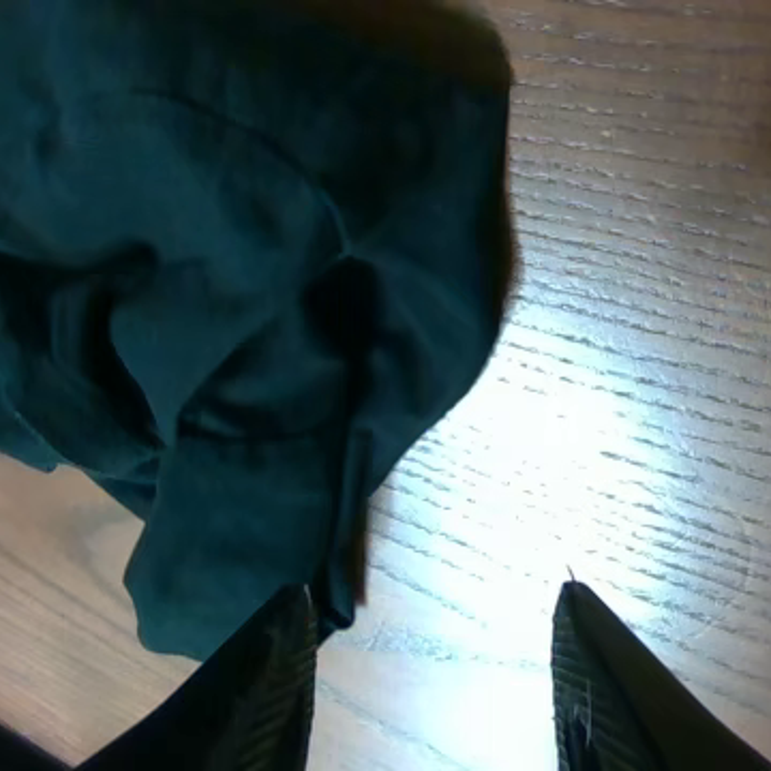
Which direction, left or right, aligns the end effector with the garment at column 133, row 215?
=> left
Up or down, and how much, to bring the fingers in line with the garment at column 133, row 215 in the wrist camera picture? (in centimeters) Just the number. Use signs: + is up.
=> 3.7
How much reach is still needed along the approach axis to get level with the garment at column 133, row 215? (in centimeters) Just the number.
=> 10.5
